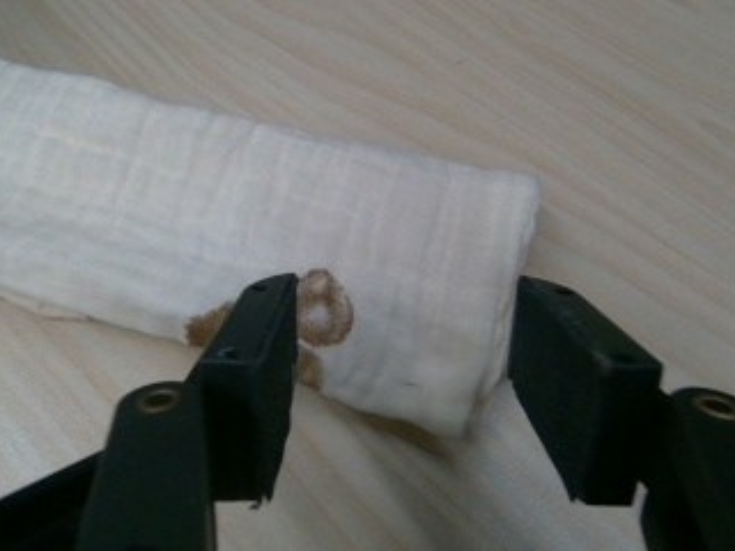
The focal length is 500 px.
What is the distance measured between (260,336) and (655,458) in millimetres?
59

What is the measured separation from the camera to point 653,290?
0.492 feet

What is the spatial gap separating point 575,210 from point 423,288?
2.63 inches

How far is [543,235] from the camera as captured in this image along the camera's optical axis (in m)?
0.158

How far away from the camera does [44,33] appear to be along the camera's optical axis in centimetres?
19.4

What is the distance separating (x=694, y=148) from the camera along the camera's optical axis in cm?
17.5

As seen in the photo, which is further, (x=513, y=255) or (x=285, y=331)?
(x=513, y=255)

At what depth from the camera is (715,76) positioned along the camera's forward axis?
190 millimetres

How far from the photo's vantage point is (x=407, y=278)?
0.130 metres

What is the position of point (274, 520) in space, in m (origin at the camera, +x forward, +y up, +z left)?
(0.120, -0.060, 0.023)

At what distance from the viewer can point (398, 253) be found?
13.4 centimetres

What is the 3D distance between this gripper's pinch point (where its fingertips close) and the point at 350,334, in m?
0.013

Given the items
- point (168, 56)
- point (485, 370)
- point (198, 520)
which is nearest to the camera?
point (198, 520)

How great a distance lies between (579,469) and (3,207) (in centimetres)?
16.6

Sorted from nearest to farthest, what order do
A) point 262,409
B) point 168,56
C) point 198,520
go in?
point 198,520 → point 262,409 → point 168,56

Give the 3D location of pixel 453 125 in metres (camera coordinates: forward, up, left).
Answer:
(0.177, 0.053, -0.030)

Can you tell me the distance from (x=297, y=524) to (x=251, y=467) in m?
0.058

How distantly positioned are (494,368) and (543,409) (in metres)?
0.029

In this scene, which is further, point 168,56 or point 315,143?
point 168,56

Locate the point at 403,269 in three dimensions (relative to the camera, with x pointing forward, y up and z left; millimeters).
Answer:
(132, 2, -9)

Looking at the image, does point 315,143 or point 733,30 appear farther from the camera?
point 733,30

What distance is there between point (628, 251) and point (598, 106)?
60 mm

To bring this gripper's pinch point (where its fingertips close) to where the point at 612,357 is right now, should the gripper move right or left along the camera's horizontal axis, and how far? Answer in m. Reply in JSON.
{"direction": "right", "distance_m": 0.028}

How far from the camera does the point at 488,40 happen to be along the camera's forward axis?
0.197 metres

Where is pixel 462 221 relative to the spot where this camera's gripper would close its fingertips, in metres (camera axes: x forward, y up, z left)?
(0.021, 0.021, -0.019)

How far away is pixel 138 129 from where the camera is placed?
15.1 centimetres

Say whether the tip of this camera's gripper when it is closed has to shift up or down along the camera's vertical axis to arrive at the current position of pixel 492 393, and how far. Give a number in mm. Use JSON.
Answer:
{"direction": "down", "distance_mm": 24}
